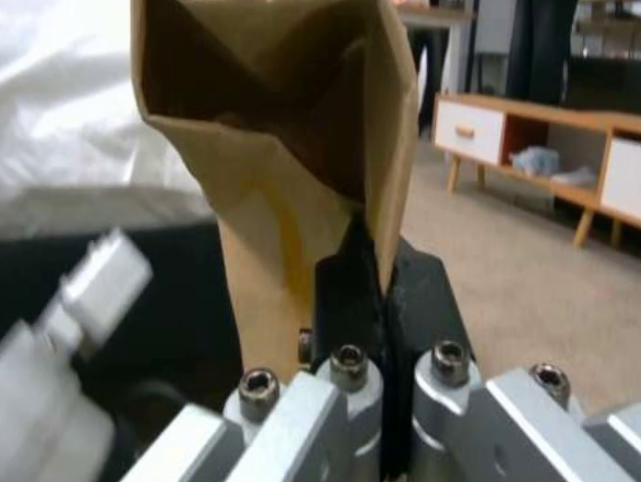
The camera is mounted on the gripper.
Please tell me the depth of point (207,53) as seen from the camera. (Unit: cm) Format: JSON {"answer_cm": 13.9}
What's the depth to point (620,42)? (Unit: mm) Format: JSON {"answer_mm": 2783}
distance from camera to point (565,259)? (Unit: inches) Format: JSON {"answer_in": 63.5}
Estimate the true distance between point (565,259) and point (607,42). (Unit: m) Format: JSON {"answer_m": 1.870}
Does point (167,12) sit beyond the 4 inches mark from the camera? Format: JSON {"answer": true}
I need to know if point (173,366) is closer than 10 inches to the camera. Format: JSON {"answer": false}
